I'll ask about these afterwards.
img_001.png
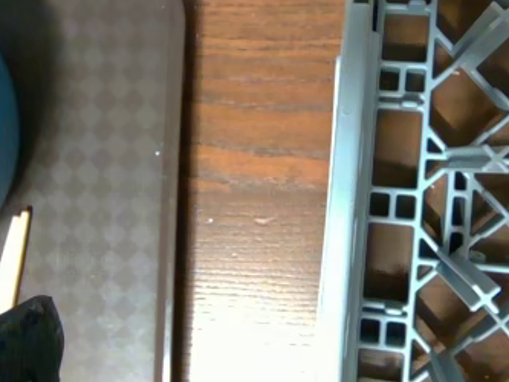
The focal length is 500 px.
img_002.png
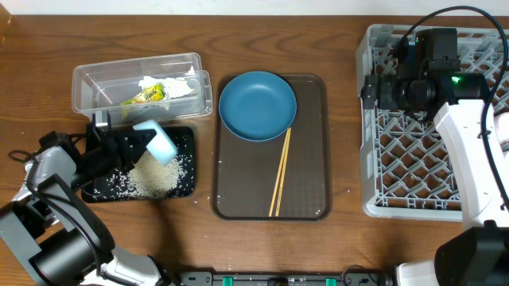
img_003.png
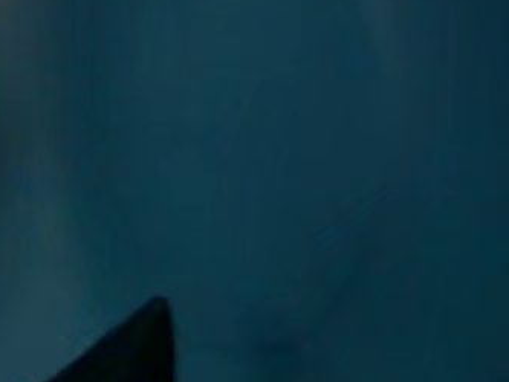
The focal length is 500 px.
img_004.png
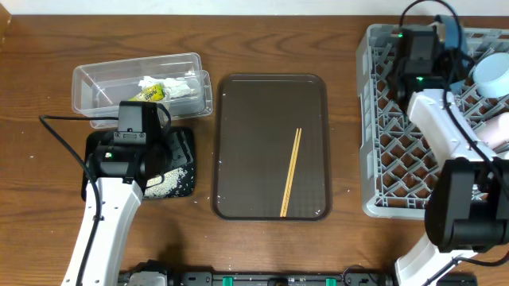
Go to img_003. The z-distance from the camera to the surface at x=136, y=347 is 8 centimeters.
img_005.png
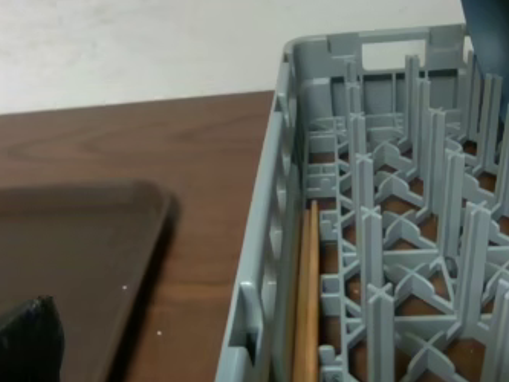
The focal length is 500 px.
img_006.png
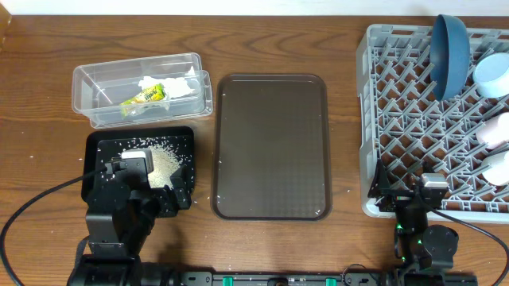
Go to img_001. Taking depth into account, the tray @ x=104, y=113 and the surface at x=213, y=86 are 7 centimeters apart.
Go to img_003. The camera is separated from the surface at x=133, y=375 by 7 centimeters.
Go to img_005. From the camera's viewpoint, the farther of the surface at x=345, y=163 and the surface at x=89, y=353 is the surface at x=345, y=163.
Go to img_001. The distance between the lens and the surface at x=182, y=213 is 30 centimeters.
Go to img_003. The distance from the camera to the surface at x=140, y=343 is 8 centimeters.
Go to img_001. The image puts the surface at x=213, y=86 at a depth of 29 centimeters.
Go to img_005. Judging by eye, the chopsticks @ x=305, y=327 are 28 centimeters from the camera.
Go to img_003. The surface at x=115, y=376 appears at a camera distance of 7 centimeters.
